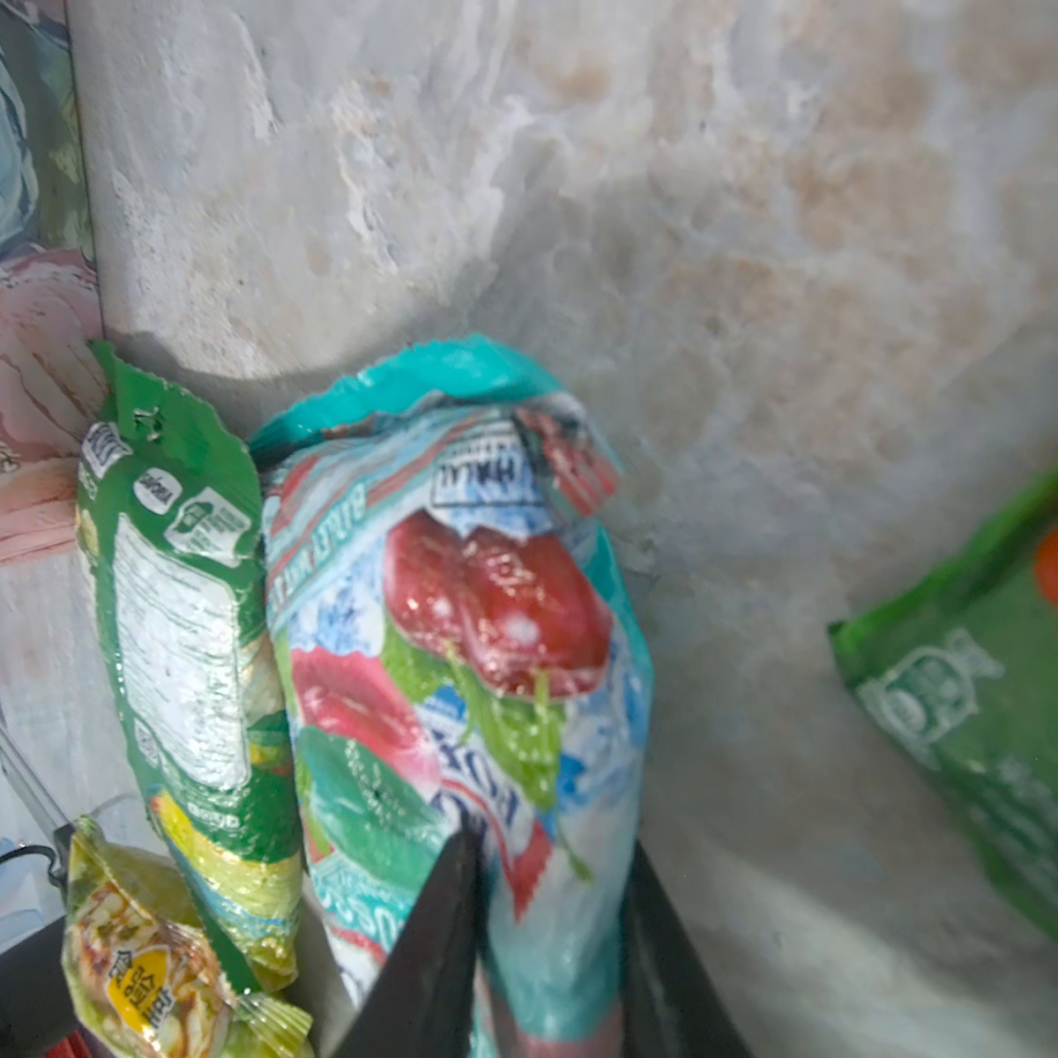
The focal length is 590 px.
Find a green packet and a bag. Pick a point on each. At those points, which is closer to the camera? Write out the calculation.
Green packet: at (168, 482), depth ≈ 15.1 cm
Bag: at (457, 637), depth ≈ 7.2 cm
Comparison: 7.2 < 15.1
Answer: bag
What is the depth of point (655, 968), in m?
0.067
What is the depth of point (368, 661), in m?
0.083
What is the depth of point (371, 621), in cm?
8.2
